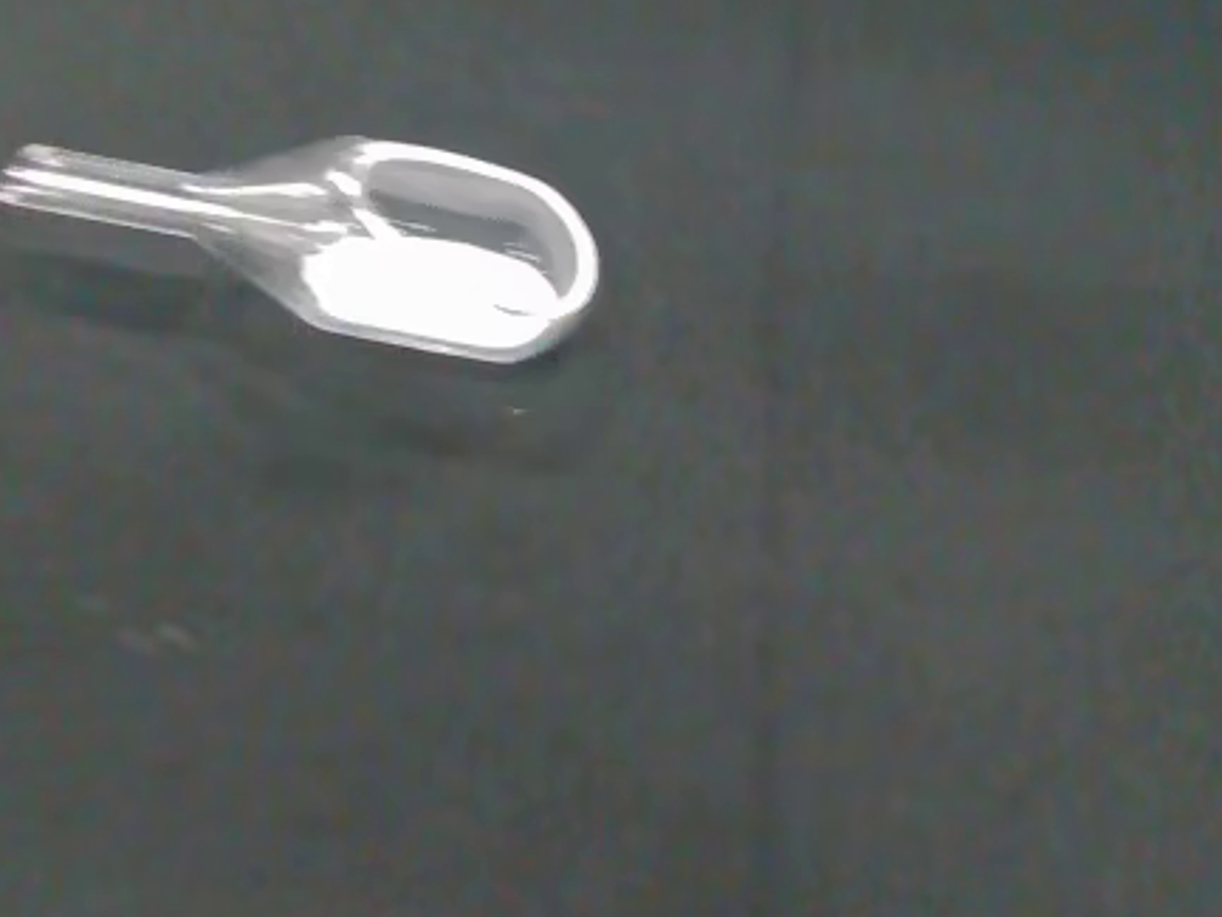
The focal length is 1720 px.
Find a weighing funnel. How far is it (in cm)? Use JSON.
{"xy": [393, 263], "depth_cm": 31.9}
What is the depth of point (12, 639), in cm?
27.2
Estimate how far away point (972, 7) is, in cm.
38.0
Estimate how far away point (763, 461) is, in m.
0.309
